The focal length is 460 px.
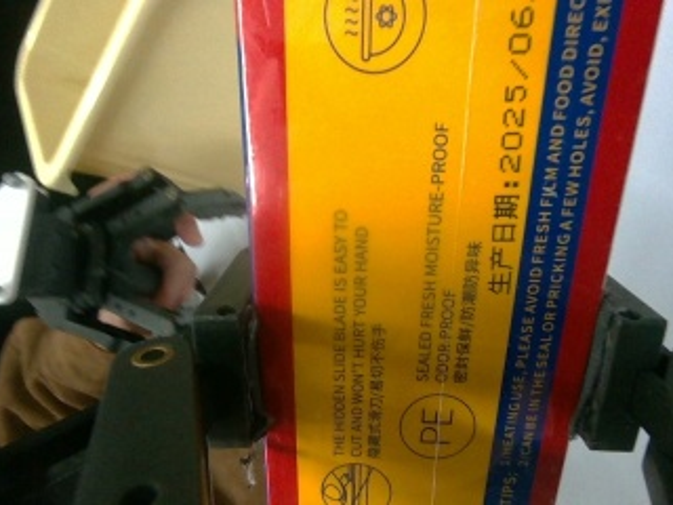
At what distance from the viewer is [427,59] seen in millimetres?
62

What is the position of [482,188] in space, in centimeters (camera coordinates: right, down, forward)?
(2.2, -1.0, 6.7)

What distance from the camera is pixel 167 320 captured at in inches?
10.20

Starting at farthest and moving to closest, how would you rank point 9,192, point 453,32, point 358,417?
point 9,192, point 358,417, point 453,32

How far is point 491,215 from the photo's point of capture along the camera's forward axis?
0.225 feet

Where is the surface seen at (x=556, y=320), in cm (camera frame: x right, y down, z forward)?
(3.6, 1.1, 7.3)

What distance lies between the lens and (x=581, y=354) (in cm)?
7.5

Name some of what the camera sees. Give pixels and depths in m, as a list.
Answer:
- tub (133, 78): 0.293 m
- box (440, 240): 0.070 m

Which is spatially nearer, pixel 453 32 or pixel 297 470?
pixel 453 32

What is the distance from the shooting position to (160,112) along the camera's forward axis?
1.040 ft

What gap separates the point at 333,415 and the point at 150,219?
0.226 metres

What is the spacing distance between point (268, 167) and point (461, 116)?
2.9 cm

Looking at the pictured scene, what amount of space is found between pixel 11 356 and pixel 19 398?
0.126 ft

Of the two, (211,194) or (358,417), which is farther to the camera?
(211,194)

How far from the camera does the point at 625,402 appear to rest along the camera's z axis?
73 millimetres

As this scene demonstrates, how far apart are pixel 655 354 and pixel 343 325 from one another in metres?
0.050

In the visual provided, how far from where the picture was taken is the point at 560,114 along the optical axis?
63 mm

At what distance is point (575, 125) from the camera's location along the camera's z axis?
0.063 meters
